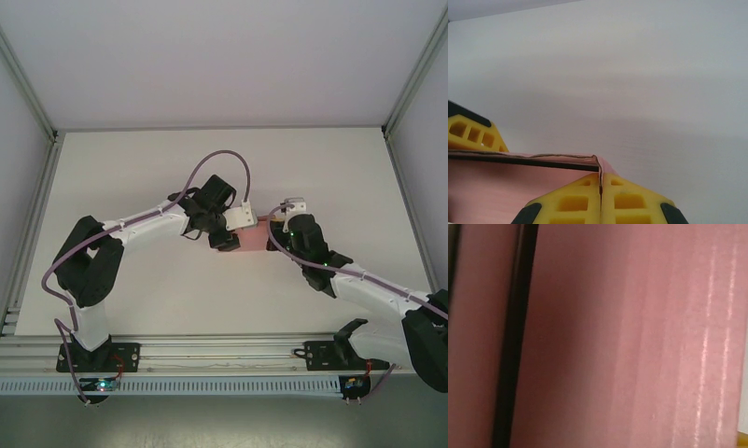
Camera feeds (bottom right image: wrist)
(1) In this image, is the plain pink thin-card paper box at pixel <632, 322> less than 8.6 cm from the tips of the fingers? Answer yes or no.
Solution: Yes
